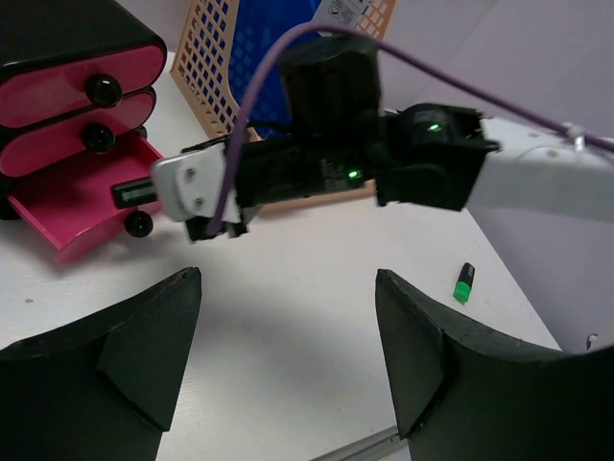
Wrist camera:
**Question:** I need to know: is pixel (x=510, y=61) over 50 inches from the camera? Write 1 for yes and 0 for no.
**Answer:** 0

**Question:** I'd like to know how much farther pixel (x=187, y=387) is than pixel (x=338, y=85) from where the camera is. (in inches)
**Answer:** 4.5 inches.

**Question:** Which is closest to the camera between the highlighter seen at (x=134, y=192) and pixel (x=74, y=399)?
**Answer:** Pixel (x=74, y=399).

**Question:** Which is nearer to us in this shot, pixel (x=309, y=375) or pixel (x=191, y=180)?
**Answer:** Pixel (x=191, y=180).

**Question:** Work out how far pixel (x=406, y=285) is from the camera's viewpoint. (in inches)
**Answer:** 4.8 inches.

